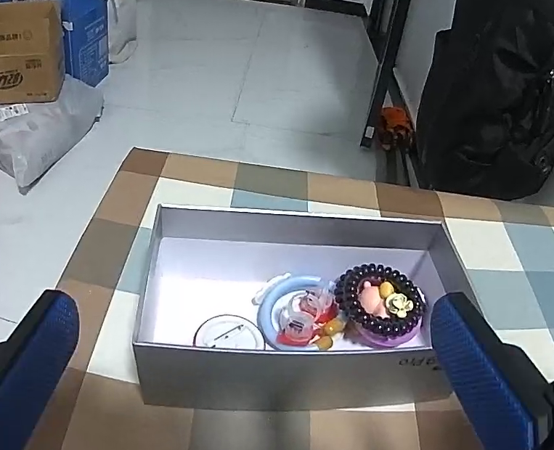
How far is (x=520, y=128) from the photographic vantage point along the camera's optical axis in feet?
1.682

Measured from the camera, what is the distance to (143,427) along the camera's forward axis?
21.2 cm

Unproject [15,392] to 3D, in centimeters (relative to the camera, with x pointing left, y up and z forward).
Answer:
(5.0, -3.4, 7.3)

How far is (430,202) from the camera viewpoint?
1.316 ft

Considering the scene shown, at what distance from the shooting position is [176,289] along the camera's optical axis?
282 mm

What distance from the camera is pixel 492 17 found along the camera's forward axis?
0.497 meters

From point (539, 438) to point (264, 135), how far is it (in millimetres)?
1218

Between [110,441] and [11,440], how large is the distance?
0.508ft

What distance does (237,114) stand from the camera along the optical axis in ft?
4.294

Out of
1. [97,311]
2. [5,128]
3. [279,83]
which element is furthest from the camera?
[279,83]

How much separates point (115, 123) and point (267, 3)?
1507 millimetres

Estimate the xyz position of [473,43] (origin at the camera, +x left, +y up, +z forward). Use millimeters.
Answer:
(-276, 243, 542)

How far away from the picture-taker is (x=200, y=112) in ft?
4.217

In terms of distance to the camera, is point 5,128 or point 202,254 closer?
point 202,254

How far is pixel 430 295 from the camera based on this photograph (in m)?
0.283

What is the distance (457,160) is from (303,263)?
0.408m

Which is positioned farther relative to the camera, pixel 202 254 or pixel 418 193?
pixel 418 193

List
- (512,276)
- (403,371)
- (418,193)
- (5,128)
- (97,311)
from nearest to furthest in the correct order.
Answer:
(403,371)
(97,311)
(512,276)
(418,193)
(5,128)

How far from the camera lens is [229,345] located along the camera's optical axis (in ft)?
0.846

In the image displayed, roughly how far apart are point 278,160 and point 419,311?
0.927 m

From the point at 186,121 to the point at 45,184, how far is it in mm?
455

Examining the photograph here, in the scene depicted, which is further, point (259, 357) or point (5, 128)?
point (5, 128)

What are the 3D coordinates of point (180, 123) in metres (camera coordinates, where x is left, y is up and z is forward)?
(0.273, 0.287, 1.224)
